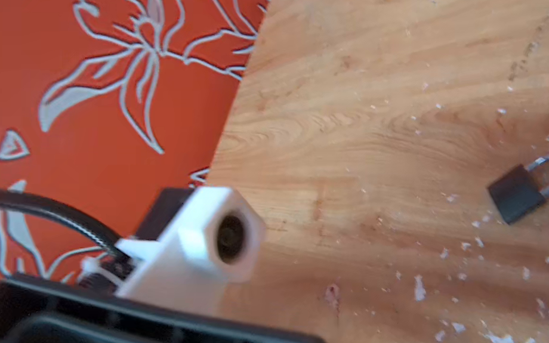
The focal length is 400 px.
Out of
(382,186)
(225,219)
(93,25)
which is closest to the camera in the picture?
(225,219)

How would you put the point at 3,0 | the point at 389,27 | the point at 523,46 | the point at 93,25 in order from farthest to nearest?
the point at 93,25, the point at 3,0, the point at 389,27, the point at 523,46

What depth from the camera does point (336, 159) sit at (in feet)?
1.49

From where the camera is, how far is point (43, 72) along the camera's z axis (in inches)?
26.02

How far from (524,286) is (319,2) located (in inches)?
20.21

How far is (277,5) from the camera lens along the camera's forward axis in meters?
0.77

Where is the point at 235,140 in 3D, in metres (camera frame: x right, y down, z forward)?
(-0.059, -0.044, 0.689)

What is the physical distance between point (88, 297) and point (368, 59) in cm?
44.5

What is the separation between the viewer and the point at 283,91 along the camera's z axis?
0.62 m

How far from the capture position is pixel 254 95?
27.38 inches

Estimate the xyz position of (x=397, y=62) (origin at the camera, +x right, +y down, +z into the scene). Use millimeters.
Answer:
(135, -109, 434)

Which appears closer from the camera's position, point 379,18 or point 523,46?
point 523,46

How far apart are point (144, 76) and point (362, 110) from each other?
426 mm

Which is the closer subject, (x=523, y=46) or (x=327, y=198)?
(x=523, y=46)

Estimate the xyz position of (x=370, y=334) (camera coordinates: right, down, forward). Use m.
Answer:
(0.082, 0.130, 0.320)

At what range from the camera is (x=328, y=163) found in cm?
46.4

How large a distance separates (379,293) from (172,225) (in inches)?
8.84

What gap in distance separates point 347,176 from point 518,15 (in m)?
0.21

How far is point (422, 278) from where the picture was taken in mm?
302

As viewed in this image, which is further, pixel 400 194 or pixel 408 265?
pixel 400 194

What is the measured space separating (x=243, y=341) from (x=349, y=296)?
304 mm

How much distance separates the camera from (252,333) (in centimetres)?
7.2

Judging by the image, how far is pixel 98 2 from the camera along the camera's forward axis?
2.299 ft
